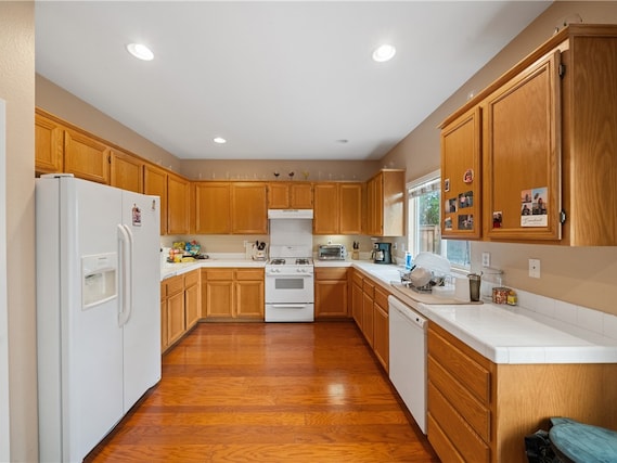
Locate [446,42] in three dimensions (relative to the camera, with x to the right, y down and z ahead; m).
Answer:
(0.87, -1.19, 1.73)

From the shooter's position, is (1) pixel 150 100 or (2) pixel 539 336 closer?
(2) pixel 539 336

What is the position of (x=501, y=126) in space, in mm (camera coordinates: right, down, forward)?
(998, -543, 1411)

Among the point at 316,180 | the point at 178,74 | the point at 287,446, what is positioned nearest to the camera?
the point at 287,446

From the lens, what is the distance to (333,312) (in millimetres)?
4079

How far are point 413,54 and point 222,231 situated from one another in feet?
11.4

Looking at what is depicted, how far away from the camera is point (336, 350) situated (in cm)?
312

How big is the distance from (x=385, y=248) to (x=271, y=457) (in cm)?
298

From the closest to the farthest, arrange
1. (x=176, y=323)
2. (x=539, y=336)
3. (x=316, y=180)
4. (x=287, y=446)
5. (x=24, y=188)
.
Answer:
(x=539, y=336)
(x=24, y=188)
(x=287, y=446)
(x=176, y=323)
(x=316, y=180)

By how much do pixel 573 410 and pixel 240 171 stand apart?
4504mm

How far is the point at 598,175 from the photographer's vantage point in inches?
42.9

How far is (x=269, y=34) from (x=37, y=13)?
4.22 feet

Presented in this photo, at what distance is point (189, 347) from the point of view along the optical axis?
10.6 feet

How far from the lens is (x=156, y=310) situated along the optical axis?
244 centimetres

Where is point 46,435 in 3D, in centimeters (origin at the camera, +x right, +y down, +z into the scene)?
(-146, 113, 153)

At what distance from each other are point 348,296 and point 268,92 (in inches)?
115

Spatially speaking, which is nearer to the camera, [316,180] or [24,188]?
[24,188]

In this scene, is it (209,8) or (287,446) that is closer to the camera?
(209,8)

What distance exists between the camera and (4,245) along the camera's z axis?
4.35ft

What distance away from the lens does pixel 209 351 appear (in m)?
3.12

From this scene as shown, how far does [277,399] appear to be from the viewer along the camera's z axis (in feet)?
7.33

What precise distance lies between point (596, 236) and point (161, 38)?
247cm

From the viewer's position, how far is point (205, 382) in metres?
2.51
